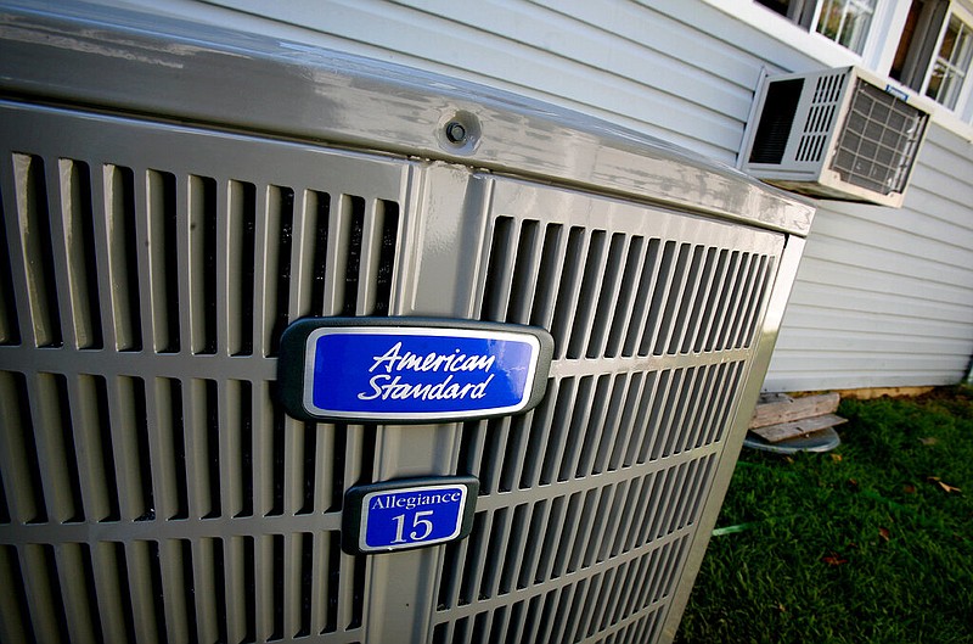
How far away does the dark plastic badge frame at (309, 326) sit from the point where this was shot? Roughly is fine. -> 31 cm
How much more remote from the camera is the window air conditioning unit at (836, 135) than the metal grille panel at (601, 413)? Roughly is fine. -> 122 cm
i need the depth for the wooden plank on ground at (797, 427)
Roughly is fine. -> 196 cm
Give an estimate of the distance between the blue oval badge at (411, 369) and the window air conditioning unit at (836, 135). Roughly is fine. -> 179 cm
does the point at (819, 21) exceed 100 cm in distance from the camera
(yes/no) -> yes
